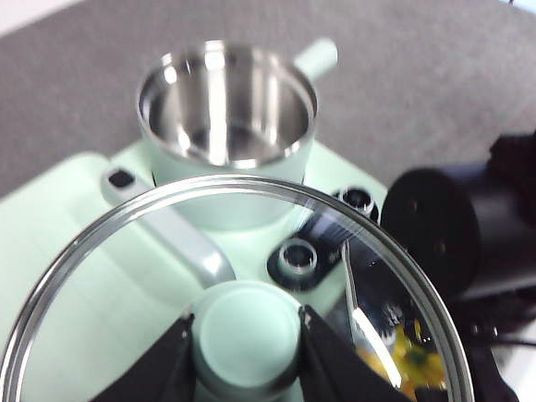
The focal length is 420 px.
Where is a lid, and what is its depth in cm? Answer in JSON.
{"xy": [142, 267], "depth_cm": 32.9}
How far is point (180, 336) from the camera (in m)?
0.10
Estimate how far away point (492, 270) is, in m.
0.19
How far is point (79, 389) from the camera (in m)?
0.28
